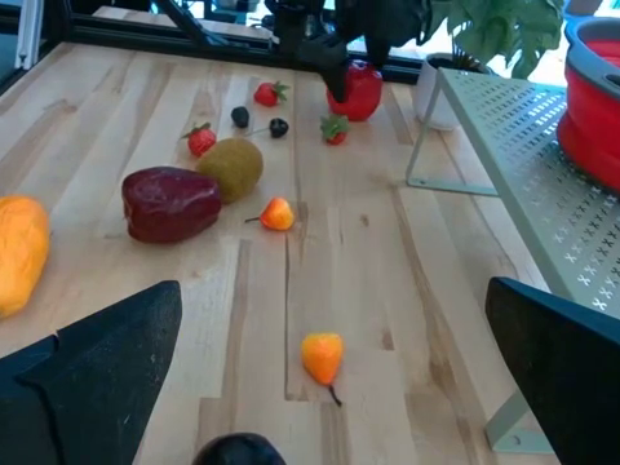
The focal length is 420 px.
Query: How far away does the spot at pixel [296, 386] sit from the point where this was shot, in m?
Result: 0.301 metres
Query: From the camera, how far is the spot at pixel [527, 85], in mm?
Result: 421 millimetres
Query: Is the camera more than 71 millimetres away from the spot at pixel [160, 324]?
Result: Yes
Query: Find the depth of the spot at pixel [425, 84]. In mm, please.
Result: 594 millimetres
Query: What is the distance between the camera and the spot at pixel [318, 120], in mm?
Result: 587 millimetres
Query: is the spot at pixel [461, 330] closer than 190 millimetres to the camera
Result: No
